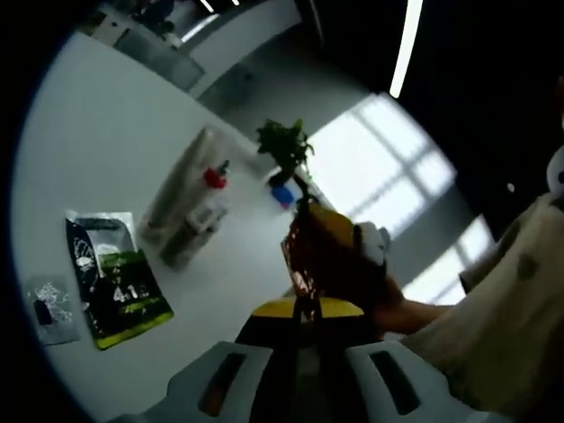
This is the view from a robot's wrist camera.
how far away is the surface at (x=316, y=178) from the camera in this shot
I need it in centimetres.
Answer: 236.4
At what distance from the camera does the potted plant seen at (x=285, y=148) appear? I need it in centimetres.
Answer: 100.7
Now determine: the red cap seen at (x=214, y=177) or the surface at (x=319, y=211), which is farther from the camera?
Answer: red cap seen at (x=214, y=177)
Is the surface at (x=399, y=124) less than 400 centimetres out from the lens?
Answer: Yes
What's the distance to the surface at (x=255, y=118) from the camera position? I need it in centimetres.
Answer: 258.2
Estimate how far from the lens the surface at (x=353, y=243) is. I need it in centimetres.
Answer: 14.4
